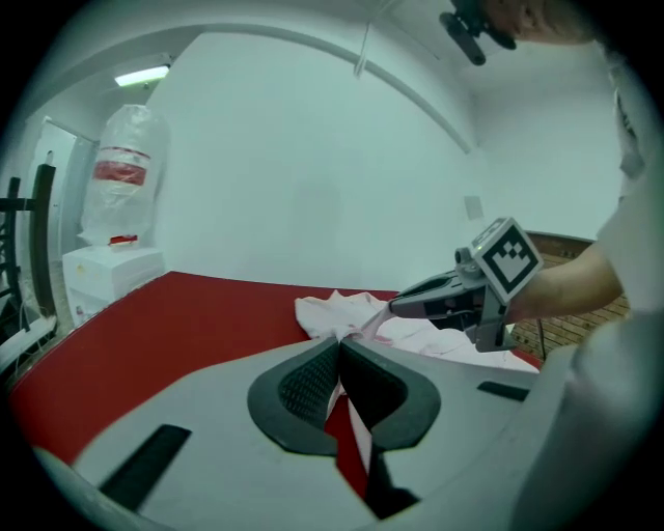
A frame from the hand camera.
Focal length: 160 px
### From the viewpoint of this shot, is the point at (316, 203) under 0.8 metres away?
yes

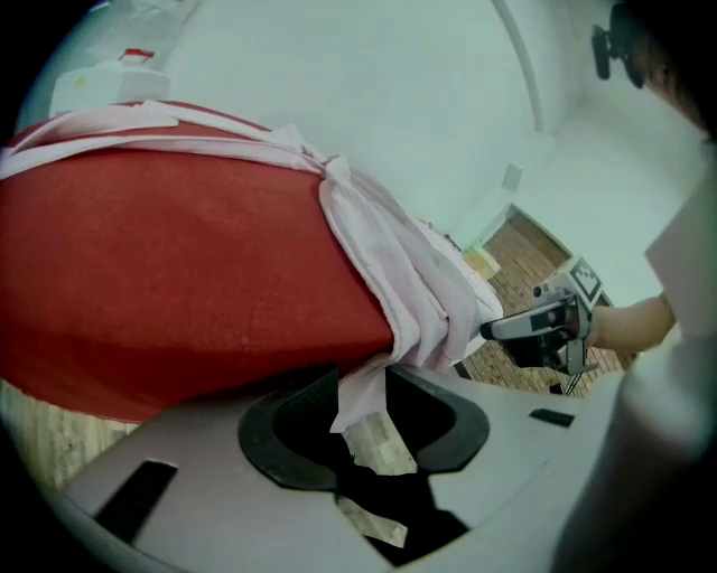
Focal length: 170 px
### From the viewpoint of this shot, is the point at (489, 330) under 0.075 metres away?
no

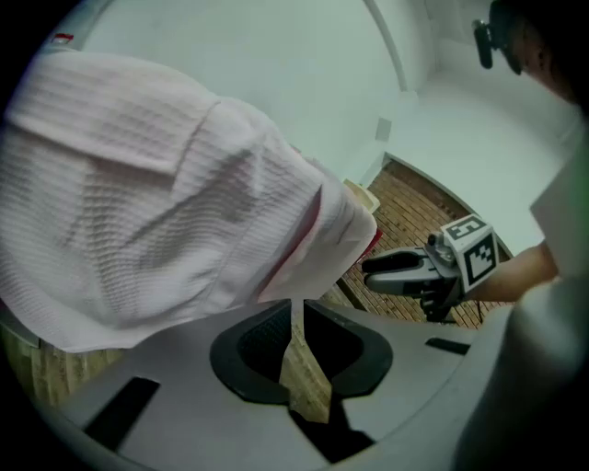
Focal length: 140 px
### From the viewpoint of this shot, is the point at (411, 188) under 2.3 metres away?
yes

